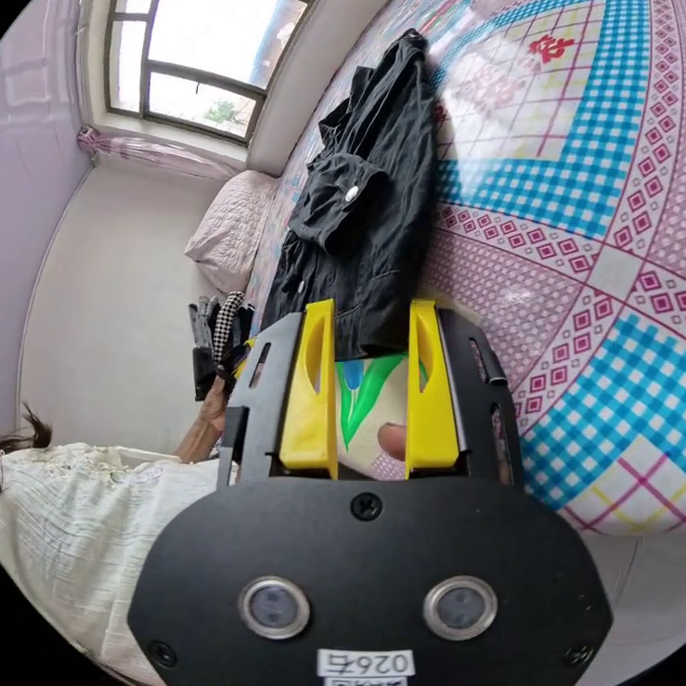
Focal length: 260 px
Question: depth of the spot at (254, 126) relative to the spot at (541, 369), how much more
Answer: 1.83 m.

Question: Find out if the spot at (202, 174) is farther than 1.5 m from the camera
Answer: Yep.

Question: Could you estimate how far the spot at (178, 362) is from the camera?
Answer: 2.51 m.

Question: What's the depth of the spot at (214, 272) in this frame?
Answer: 2.24 m.

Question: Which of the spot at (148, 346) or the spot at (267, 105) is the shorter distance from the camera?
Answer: The spot at (267, 105).

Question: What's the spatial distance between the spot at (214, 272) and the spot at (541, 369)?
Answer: 2.57 m.

